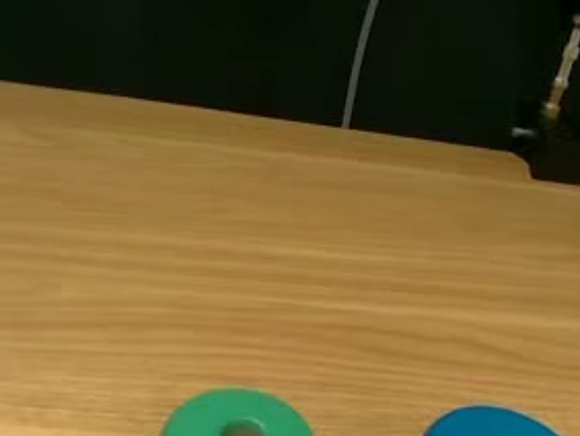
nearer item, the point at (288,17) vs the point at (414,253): the point at (414,253)
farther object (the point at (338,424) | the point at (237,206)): the point at (237,206)
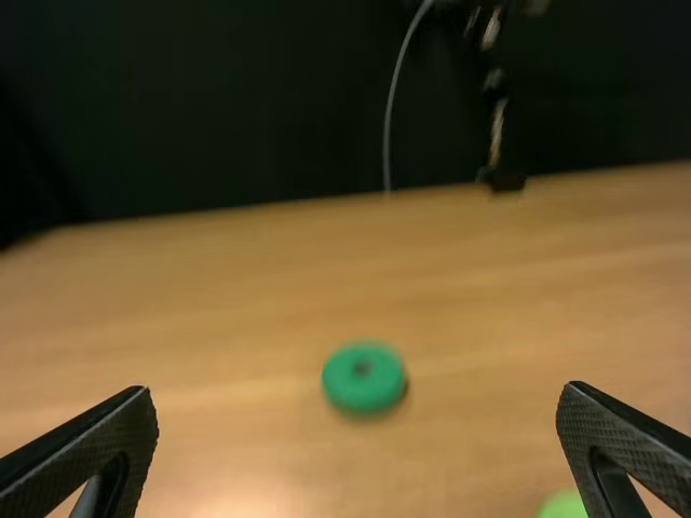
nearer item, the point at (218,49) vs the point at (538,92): the point at (218,49)
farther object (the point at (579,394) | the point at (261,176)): the point at (261,176)
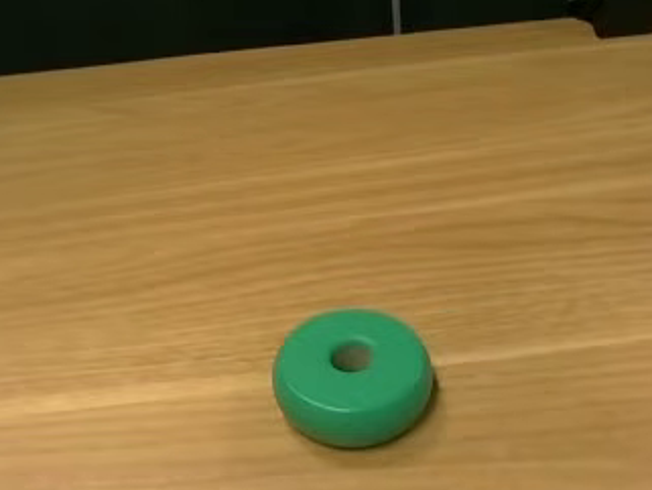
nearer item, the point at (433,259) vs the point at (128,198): the point at (433,259)
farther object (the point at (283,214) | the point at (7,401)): the point at (283,214)
